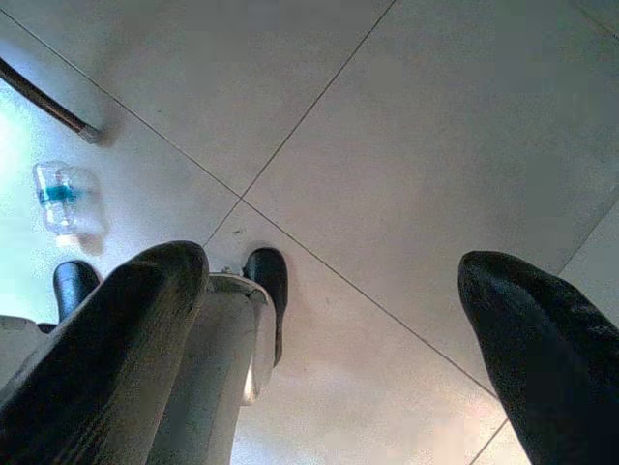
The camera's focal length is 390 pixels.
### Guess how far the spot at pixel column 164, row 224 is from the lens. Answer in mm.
623 mm

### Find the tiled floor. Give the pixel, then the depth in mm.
column 405, row 126, 609 mm

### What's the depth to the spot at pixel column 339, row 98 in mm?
610 mm

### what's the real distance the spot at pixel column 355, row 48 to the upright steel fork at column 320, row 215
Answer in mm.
Upright steel fork not visible

